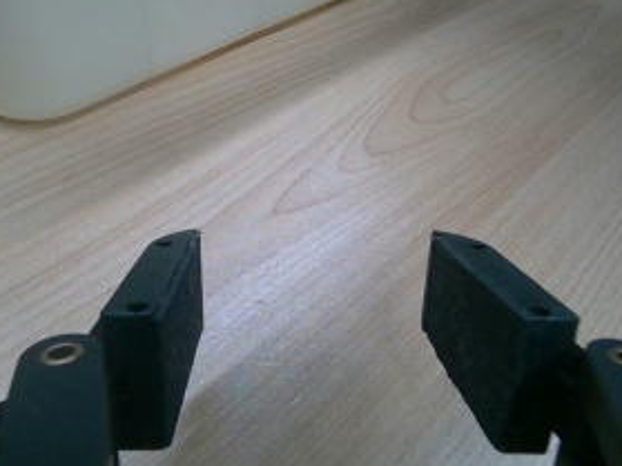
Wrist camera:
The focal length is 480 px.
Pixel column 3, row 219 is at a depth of 5 inches.
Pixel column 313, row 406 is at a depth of 4 inches.
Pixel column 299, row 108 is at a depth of 7 inches.
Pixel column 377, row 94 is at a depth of 8 inches.
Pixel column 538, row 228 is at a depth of 6 inches.
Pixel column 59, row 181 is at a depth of 6 inches.
